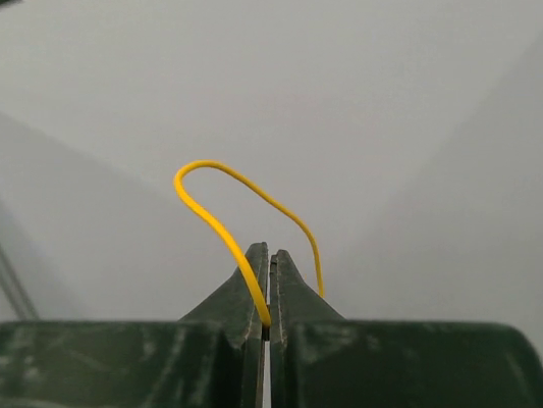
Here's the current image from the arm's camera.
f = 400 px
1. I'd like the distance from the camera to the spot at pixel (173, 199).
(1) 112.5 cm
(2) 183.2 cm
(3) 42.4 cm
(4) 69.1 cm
4
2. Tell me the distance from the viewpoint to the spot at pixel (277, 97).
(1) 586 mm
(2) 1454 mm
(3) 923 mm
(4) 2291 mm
1
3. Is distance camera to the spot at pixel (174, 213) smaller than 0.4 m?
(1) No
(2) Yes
1
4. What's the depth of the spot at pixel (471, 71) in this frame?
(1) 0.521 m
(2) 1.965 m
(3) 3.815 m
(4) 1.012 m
1
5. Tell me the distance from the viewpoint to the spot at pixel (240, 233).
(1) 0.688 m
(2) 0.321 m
1
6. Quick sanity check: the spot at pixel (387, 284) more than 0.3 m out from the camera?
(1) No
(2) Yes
2
